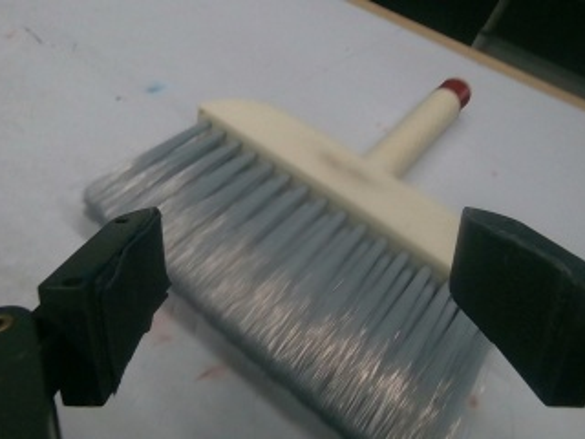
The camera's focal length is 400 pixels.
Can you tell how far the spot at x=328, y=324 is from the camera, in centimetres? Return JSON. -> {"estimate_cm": 13.8}
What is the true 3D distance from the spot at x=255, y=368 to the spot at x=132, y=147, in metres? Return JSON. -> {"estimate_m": 0.120}
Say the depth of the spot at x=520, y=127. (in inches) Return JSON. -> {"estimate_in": 11.7}
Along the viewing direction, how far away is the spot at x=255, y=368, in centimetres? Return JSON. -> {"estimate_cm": 13.3}
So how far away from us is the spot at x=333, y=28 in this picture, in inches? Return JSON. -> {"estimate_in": 13.7}
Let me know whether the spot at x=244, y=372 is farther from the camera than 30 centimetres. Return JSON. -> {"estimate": false}
